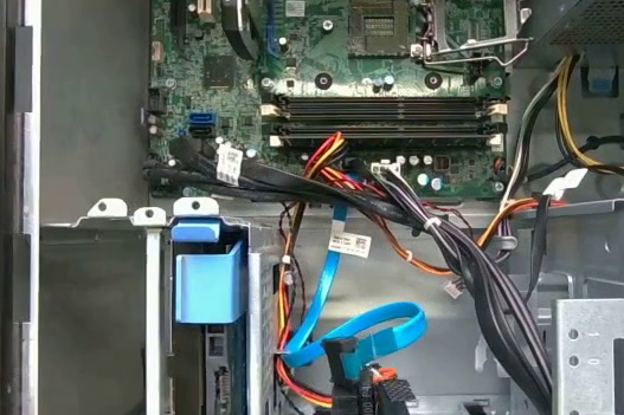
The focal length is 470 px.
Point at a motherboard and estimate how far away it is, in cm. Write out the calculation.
Location: (295, 38)
Endpoints: (152, 59), (506, 67)
Size in pixels = √((506 − 152)² + (67 − 59)²) = 354 px
True size ≈ 24.3 cm
Distance = focal length × true size / size in pixels = 470 × 24.3 / 354 = 32.3 cm
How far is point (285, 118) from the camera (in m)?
0.315
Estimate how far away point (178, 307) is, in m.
0.178
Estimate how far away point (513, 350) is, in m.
0.209
